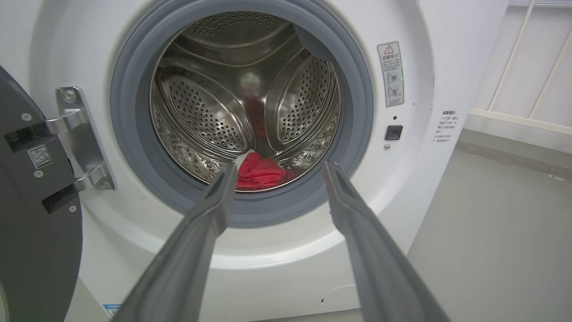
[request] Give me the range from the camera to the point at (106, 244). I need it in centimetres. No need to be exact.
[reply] About 33 centimetres.
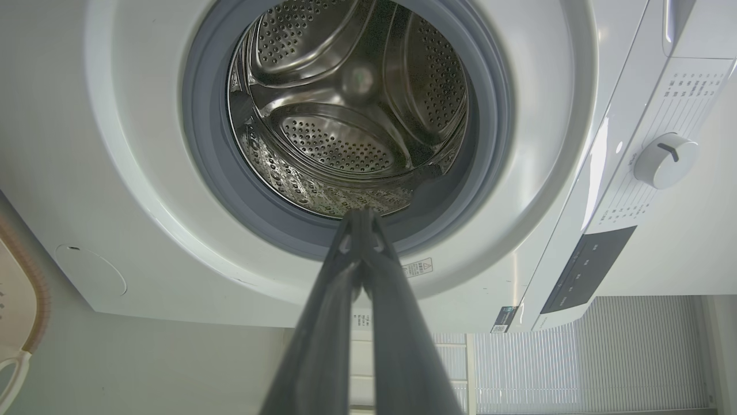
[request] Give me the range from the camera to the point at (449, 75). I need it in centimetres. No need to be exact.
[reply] About 58 centimetres.
